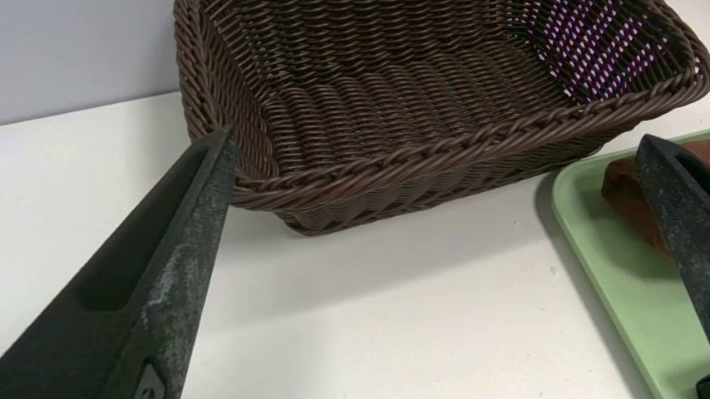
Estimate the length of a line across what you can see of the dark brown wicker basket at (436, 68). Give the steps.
Real size ≈ 29.4 cm
Opposite edges: (187, 122), (664, 1)
Size in pixels = √((664 − 187)² + (122 − 1)²) = 492 px
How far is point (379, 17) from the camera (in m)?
0.41
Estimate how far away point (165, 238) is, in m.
0.08
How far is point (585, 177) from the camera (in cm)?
37.3
